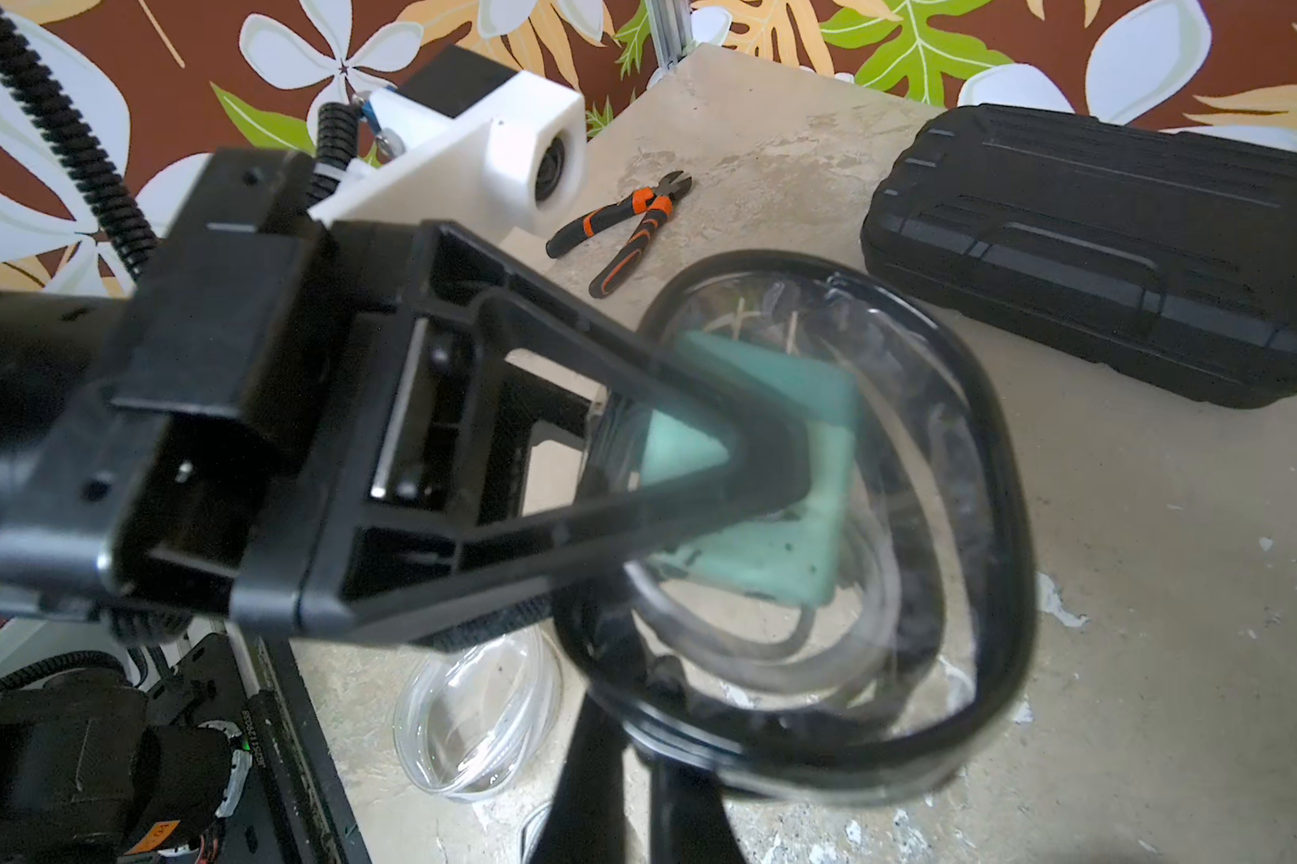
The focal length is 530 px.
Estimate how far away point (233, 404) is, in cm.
6.4
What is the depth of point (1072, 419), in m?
0.334
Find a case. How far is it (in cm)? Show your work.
Pixel: (1187, 258)
Endpoints: (1101, 361), (1150, 132)
Apparent size = sqrt((1150 - 1101)^2 + (361 - 132)^2) = 234 px
Actual size: about 14.3 cm
Depth = focal length * actual size / apparent size = 530 * 14.3 / 234 = 32.4 cm
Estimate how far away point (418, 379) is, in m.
0.082
